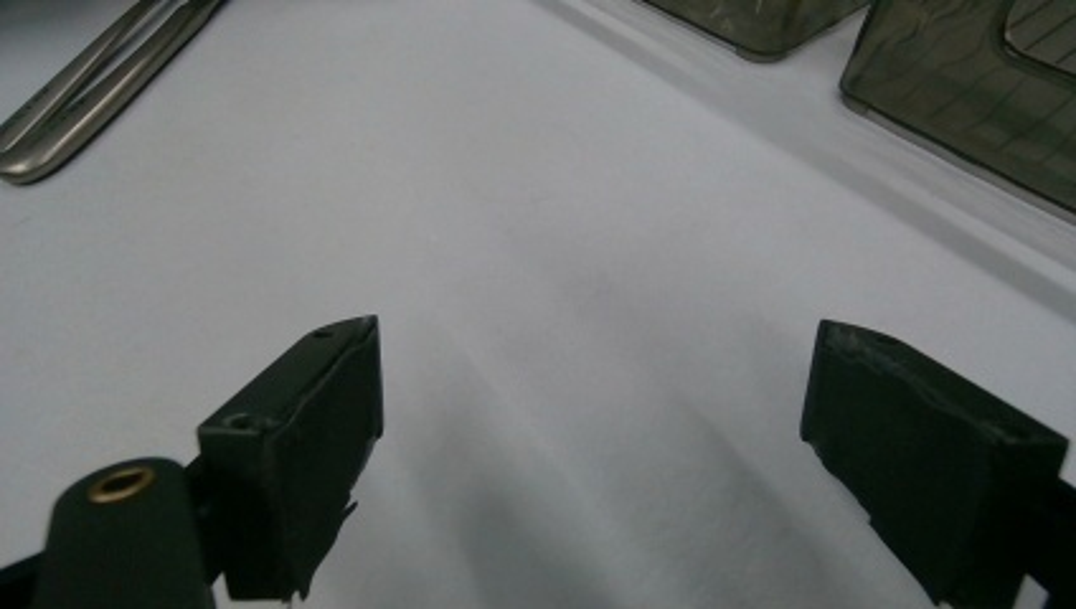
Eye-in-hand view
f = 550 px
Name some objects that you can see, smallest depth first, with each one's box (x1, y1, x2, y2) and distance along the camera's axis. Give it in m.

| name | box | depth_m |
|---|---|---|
| dark translucent plastic tray | [840, 0, 1076, 216] | 0.142 |
| metal tongs | [0, 0, 223, 185] | 0.202 |

